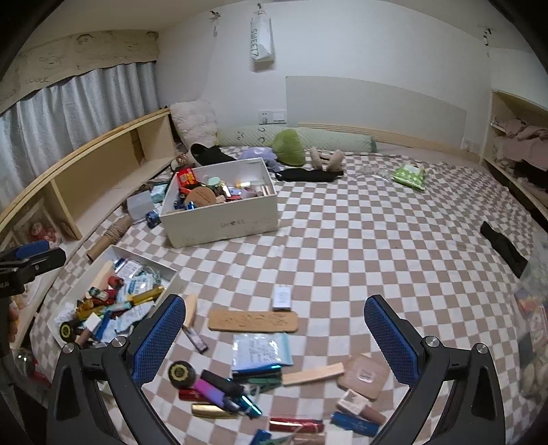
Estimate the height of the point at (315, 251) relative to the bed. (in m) Its height is 0.000 m.
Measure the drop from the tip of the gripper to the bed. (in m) The drop is 0.250 m.
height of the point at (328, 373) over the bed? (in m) Its height is 0.024 m.
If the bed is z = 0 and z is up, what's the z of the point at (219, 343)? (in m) It's 0.000 m up.
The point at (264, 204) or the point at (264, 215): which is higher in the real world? The point at (264, 204) is higher.
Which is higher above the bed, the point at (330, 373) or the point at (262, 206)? It's the point at (262, 206).
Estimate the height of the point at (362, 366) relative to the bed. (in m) Its height is 0.017 m.
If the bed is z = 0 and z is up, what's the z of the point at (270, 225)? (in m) Its height is 0.016 m.
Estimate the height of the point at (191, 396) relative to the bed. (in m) It's 0.016 m up.
